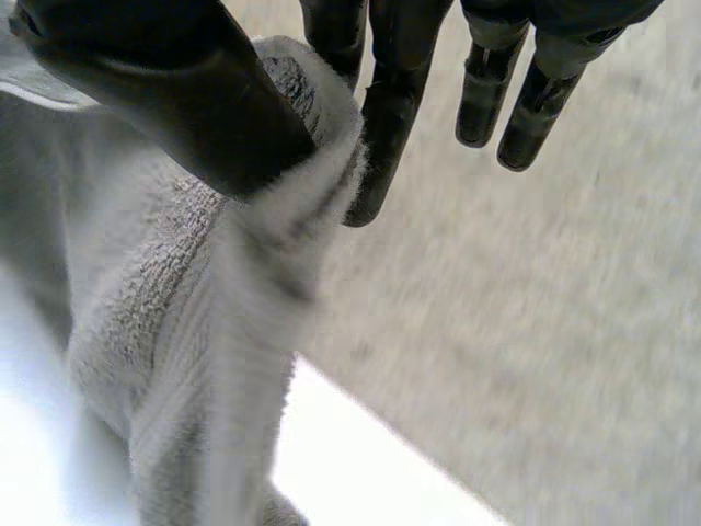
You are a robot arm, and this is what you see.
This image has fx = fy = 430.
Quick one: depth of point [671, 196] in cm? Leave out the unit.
51
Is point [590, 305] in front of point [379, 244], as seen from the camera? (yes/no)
Yes.
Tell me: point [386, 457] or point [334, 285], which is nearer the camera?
point [386, 457]
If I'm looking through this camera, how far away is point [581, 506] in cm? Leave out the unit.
55
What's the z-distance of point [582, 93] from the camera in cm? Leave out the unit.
55
